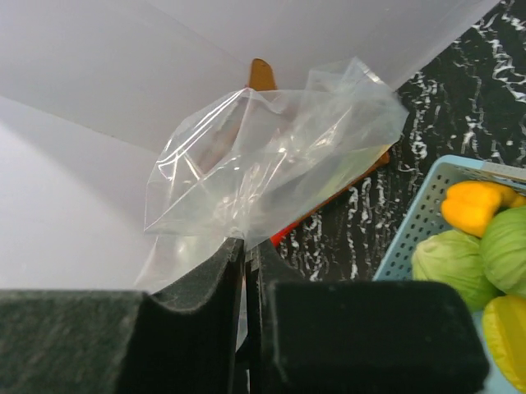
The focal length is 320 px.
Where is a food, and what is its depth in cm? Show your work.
Location: (503, 244)
Edges: (502, 212), (502, 290)
Span in the image = 290 - 212 = 78 px
Physical span ≈ 7.6 cm
Depth = focal length * physical span / span in the image = 320 * 7.6 / 78 = 31.2 cm
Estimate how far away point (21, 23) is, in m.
0.654
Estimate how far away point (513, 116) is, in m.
0.438
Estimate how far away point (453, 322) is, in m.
0.032
